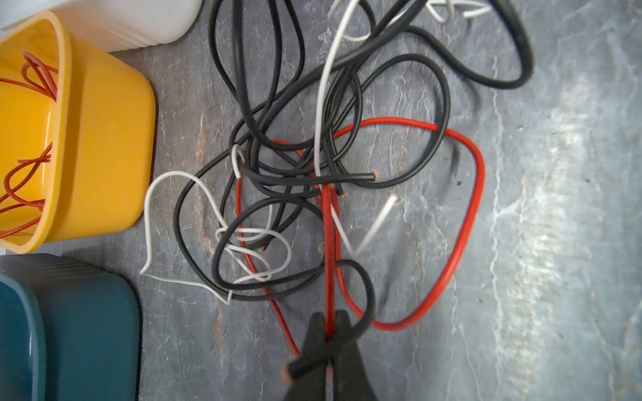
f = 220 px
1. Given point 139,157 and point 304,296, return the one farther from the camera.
Point 139,157.
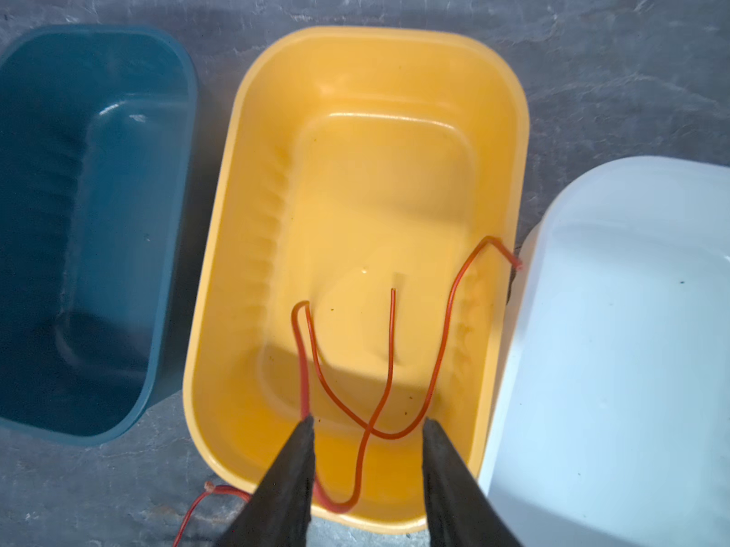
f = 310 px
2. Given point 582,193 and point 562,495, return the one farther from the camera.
Point 562,495.
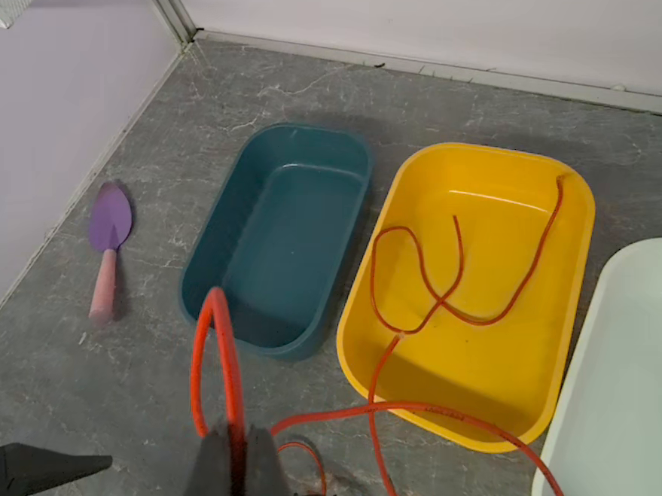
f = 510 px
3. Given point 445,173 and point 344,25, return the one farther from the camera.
Point 344,25.
